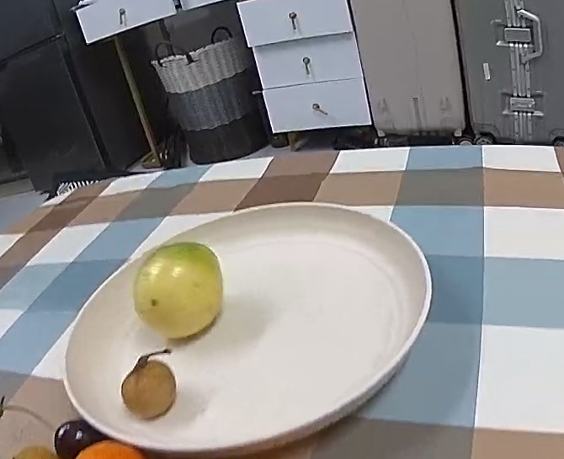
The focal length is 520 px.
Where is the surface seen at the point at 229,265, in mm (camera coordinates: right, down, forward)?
(-41, 28, 404)

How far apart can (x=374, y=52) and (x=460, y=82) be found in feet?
1.075

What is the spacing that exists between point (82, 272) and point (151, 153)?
2.144 metres

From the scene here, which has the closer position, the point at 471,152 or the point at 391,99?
the point at 471,152

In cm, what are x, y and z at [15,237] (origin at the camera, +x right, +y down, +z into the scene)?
(-35.8, -0.3, 63.6)

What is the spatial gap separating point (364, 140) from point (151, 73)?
1.092m

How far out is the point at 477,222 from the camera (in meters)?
0.397

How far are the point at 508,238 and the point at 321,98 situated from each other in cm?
173.1

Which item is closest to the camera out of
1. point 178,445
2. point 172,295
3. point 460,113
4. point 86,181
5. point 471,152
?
point 178,445

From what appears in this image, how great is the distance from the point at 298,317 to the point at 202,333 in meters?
0.067

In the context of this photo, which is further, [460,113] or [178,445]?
[460,113]

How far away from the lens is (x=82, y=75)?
223.3 cm

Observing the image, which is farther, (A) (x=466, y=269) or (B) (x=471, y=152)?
(B) (x=471, y=152)

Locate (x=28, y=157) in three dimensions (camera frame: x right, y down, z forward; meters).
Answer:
(-1.382, -0.457, 2.607)

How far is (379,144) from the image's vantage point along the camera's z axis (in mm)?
2016

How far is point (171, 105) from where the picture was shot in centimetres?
227.3

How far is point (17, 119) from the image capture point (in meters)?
2.487

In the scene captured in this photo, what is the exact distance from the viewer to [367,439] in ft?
0.797

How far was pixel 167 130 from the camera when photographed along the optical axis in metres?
2.506

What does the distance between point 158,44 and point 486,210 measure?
2.221 m

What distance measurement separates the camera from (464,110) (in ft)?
5.941

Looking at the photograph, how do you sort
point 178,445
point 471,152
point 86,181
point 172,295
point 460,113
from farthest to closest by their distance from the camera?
1. point 86,181
2. point 460,113
3. point 471,152
4. point 172,295
5. point 178,445

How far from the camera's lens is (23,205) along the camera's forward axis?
2.602 metres
